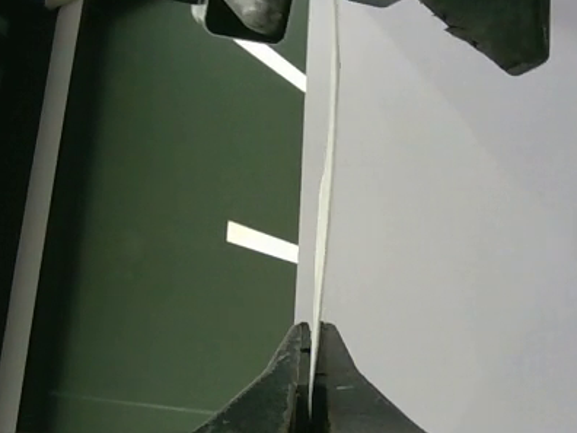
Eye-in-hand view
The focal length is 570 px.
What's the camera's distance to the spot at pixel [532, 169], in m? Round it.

0.66

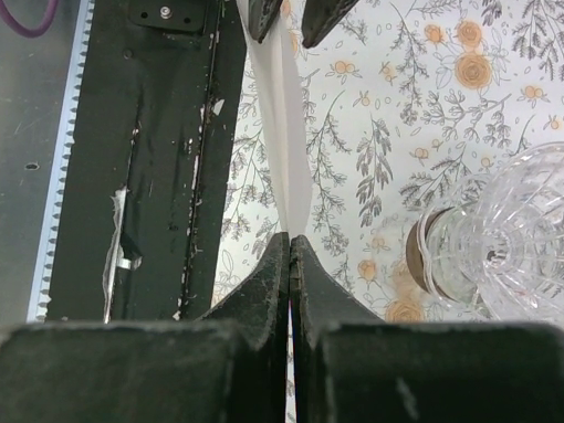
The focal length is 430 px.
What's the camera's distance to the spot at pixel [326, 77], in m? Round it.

0.42

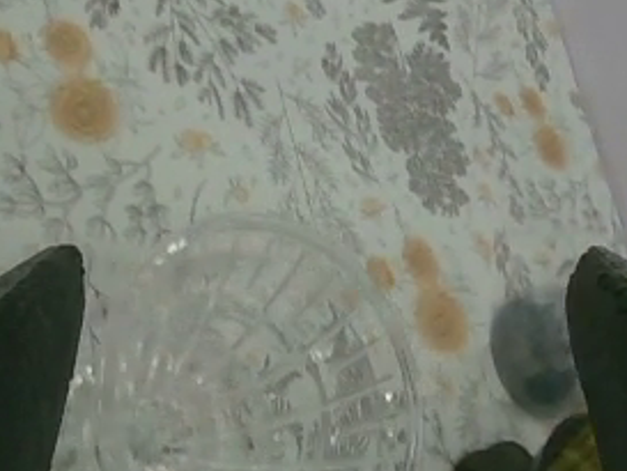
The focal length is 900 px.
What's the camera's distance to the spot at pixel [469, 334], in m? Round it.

0.61

